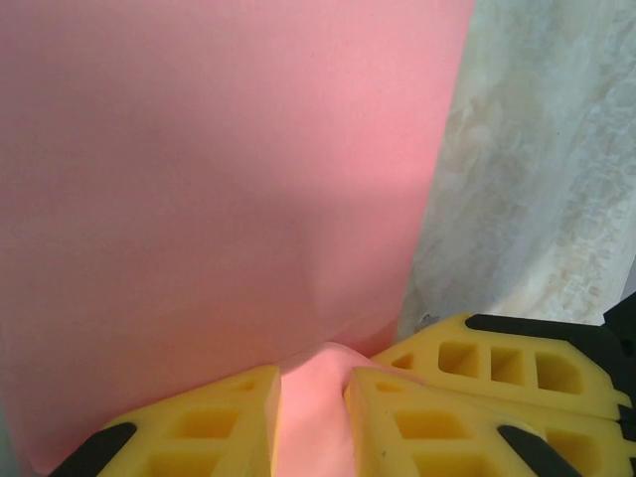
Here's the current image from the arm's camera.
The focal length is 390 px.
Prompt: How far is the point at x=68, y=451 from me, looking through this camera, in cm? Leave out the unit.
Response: 6.2

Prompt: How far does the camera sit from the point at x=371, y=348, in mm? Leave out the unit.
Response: 118

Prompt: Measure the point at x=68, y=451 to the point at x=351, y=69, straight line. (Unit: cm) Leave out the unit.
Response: 8.6

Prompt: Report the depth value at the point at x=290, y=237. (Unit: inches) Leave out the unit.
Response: 3.3

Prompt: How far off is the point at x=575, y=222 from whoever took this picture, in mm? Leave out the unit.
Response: 232

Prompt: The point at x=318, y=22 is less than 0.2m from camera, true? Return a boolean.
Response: True

